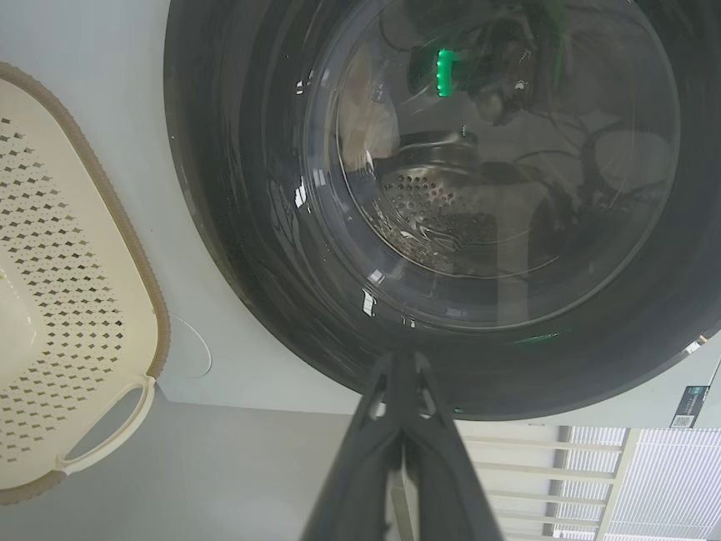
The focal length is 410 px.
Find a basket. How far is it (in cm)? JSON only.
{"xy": [26, 326], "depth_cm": 40.2}
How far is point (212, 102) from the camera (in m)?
0.296
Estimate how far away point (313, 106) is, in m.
0.311
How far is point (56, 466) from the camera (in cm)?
30.6
